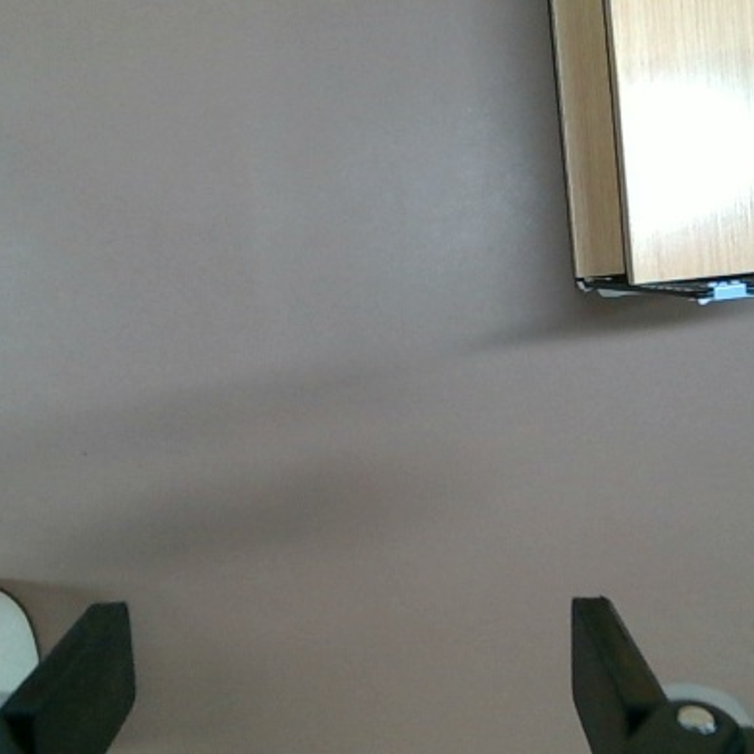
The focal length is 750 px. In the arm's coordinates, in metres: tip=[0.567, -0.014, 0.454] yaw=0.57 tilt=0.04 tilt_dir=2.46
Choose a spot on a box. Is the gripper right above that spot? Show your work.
Box: pixel (745, 78)
Going straight down, the gripper lands at: (405, 355)
Error right in the image ≈ 0.209 m
Error up in the image ≈ 0.178 m
Image right, in the arm's axes = (cos(yaw), sin(yaw)) = (cos(0.57), sin(0.57)) = (0.842, 0.540)
Image up, in the arm's axes = (-sin(yaw), cos(yaw)) = (-0.540, 0.842)
Move = error right × image right + error up × image up = 0.209 × (0.842, 0.540) + 0.178 × (-0.540, 0.842) = (0.080, 0.263) m
Target = tip + move = (0.567, -0.014) + (0.080, 0.263) = (0.647, 0.249) m
Length of the move = √(0.080² + 0.263²) = 0.275 m
Lined up (within 0.02 m)? 0.275 ≥ 0.02, so no
